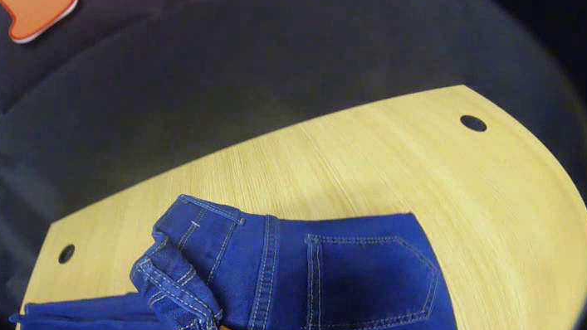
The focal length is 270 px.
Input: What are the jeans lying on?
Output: The jeans are lying on a light wooden tabletop.
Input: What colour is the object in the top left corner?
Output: Orange with a pale edge
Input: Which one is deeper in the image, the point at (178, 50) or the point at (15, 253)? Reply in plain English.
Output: I'd go with the point at (15, 253).
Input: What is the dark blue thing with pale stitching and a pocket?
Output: It is a pair of denim jeans.
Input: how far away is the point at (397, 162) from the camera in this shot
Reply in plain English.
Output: 36.5 cm.
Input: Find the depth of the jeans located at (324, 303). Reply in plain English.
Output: I'd say 17.8 cm.
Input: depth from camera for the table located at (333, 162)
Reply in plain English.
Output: That's 39.2 cm.
